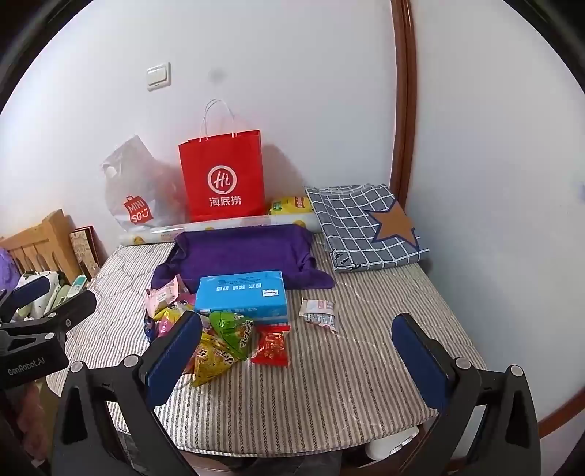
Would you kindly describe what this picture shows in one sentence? Black gripper fingers reach in over a striped surface holding several colourful packets, a blue box, a purple cloth and a checked fabric with a star, with a red bag and a plastic bag against a white wall.
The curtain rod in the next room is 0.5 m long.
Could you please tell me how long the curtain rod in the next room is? 0.5 m
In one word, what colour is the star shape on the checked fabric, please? Brown
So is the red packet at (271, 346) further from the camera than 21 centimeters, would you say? Yep
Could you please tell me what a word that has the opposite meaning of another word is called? An antonym
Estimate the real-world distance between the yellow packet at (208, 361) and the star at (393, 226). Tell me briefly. roughly 53.6 centimeters
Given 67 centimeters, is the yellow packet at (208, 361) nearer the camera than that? Yep
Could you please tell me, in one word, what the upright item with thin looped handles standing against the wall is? Bag
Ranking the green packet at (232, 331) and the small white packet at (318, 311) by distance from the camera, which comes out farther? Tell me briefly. The small white packet is deeper.
